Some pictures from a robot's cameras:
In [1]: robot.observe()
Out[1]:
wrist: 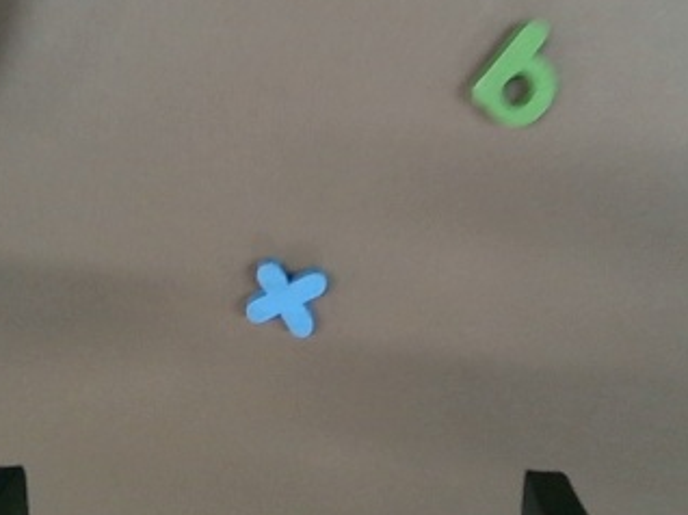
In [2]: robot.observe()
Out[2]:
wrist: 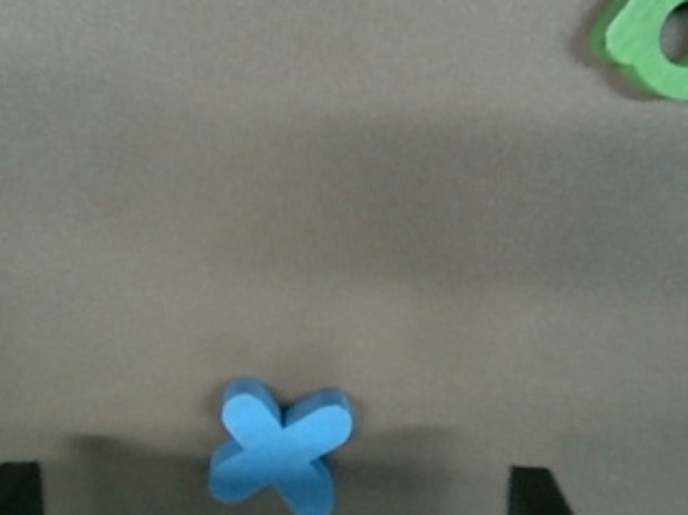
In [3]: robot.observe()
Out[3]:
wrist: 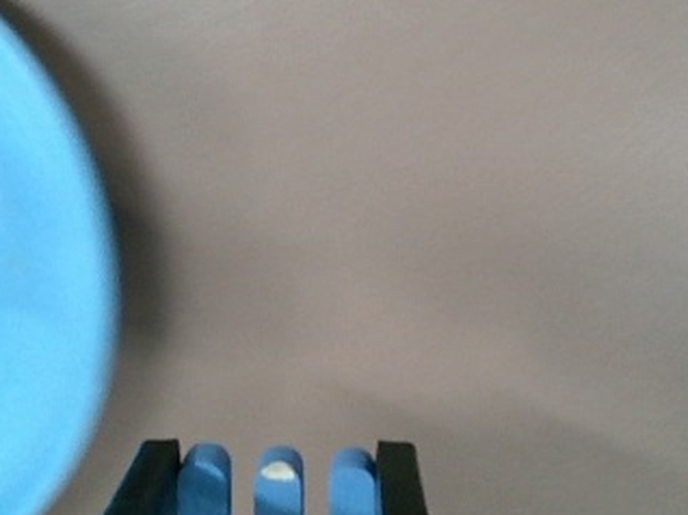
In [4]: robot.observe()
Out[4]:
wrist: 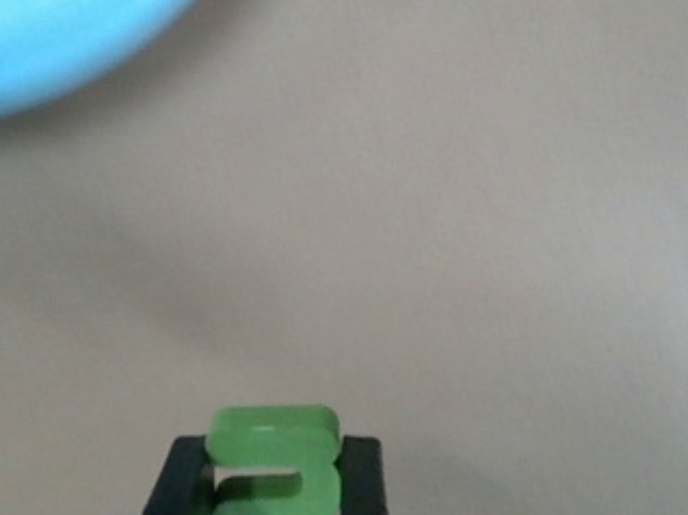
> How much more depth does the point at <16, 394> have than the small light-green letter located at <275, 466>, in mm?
92 mm
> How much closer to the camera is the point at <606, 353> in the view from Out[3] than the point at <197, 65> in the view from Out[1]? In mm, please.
38 mm
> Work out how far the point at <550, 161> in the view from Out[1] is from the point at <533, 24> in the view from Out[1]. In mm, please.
48 mm
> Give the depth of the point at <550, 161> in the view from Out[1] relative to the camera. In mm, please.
293 mm
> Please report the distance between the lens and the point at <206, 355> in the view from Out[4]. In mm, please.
240 mm
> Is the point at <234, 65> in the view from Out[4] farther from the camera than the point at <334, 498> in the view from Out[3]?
Yes
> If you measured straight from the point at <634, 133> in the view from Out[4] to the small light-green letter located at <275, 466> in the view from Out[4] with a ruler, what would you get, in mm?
138 mm
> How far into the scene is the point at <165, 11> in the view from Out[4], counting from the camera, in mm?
199 mm
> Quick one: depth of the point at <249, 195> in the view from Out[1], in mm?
290 mm
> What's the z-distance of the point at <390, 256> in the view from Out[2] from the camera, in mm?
158 mm
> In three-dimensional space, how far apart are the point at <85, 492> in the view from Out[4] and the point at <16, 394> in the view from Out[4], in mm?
35 mm
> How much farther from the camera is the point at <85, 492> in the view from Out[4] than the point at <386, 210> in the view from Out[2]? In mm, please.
92 mm
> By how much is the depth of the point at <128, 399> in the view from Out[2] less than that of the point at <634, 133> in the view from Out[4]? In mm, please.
64 mm
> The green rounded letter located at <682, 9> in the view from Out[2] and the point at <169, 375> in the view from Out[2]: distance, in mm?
117 mm
